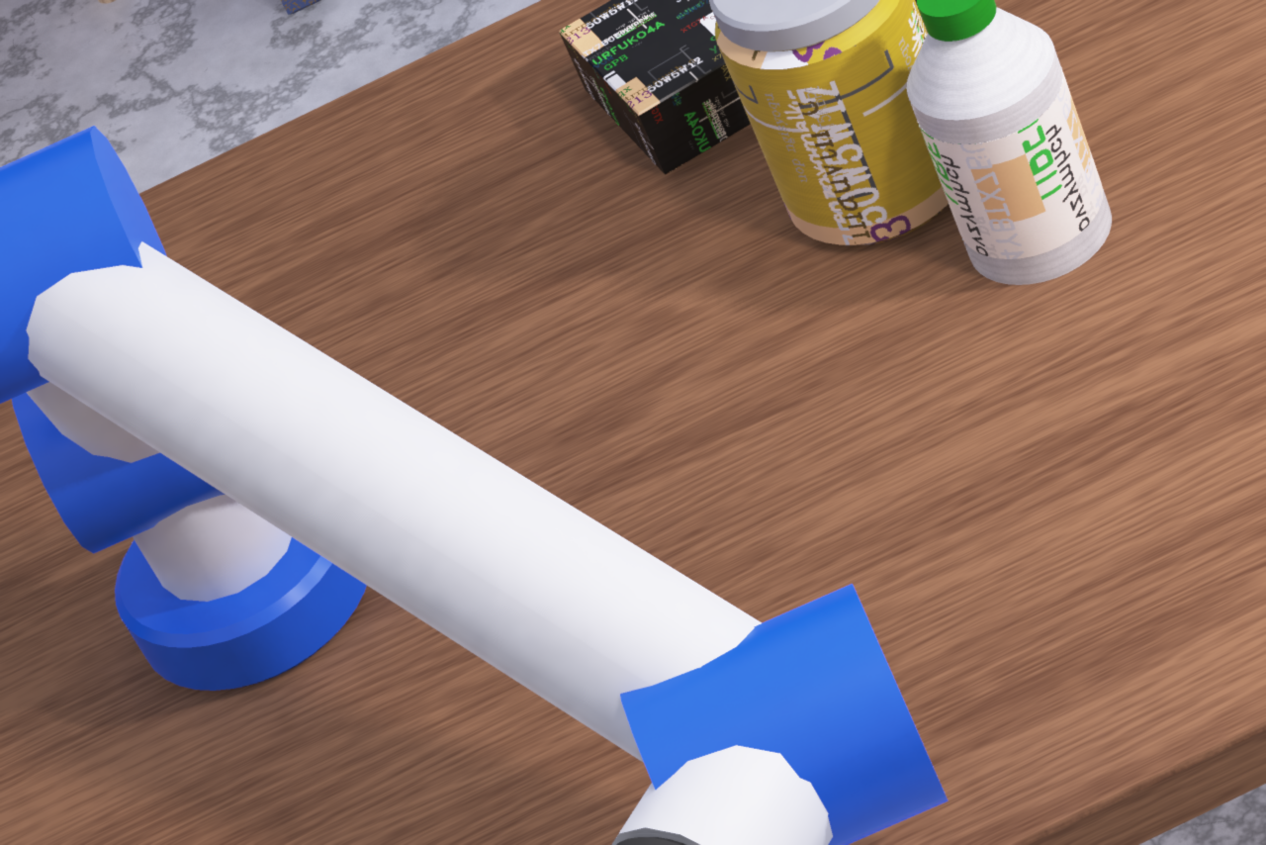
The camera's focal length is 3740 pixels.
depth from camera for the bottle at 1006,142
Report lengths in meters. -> 1.53 metres
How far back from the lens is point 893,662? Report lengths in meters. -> 1.45 metres
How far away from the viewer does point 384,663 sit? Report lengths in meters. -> 1.55 metres
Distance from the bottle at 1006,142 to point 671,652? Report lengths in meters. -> 0.35 metres
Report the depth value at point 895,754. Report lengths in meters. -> 1.25 metres
